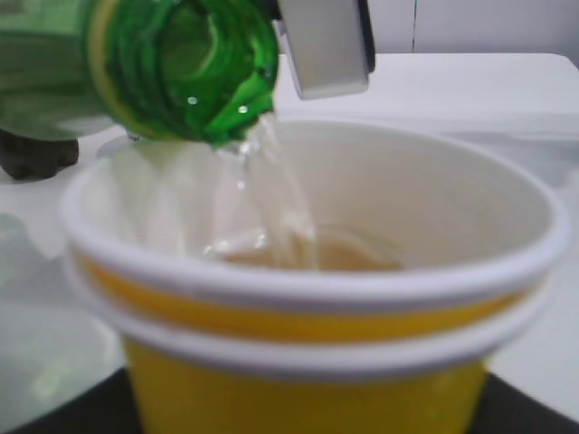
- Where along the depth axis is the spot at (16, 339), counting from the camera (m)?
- 0.201 metres
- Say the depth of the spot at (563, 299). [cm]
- 20.0 centimetres
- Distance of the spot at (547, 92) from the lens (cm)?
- 43.3 centimetres
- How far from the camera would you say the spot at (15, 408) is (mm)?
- 170 millimetres
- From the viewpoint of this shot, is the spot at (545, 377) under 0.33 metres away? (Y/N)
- Y
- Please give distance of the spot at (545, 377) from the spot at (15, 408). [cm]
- 19.9 centimetres
